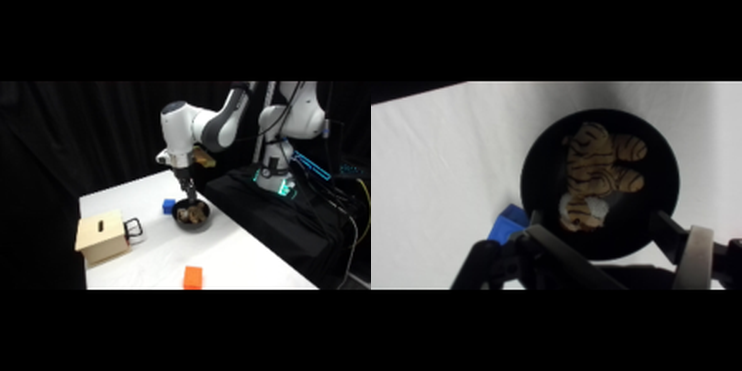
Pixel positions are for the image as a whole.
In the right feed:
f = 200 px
The 3D distance between the tiger seen at (595, 177) and the spot at (530, 109) comes to 5 in.
From where the picture was taken, the black bowl seen at (540, 149) is about 9 in away.
The camera is separated from the tiger seen at (595, 177) by 9 in.
